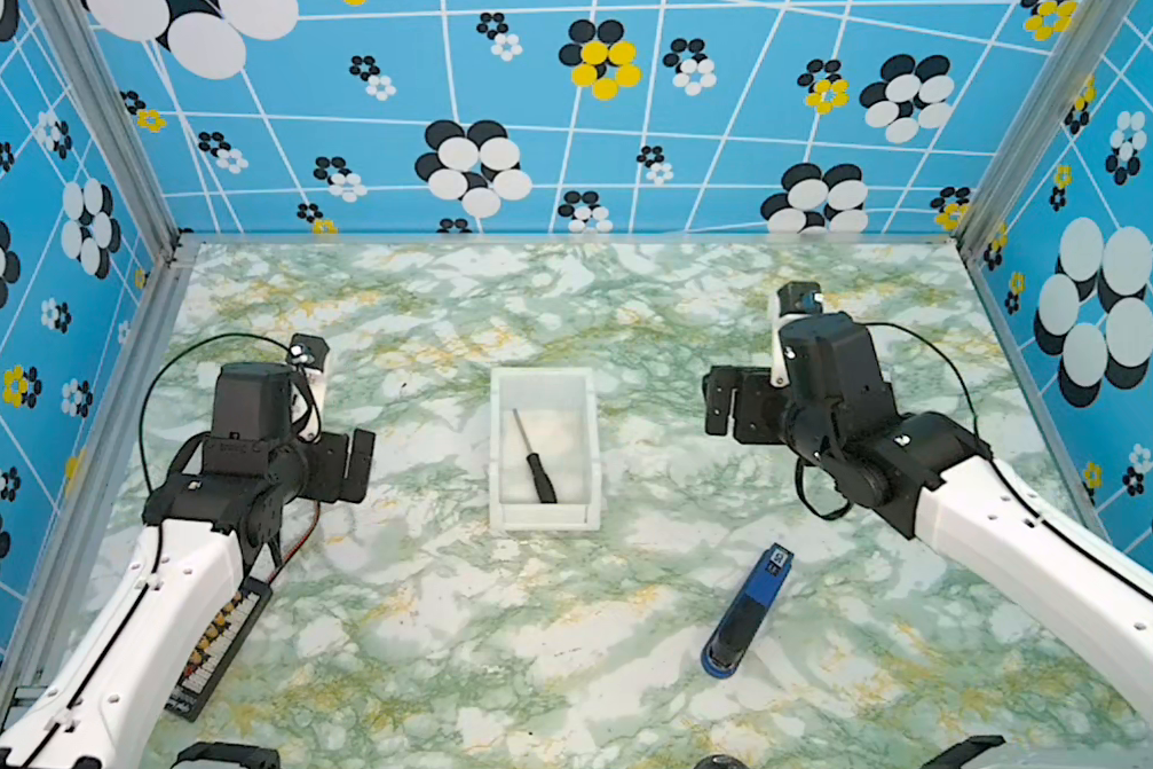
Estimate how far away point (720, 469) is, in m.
0.992
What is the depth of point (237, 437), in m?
0.641
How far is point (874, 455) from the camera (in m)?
0.589
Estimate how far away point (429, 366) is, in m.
1.087
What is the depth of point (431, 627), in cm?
87.8
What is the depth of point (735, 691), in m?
0.836
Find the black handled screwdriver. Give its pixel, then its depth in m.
(546, 489), 0.957 m
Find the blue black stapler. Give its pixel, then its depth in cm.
(723, 650), 81.7 cm
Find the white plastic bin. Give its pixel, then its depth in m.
(558, 409), 1.040 m
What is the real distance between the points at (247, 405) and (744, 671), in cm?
56.2
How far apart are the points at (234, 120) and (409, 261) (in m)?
0.298
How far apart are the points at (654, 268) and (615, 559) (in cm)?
44.0
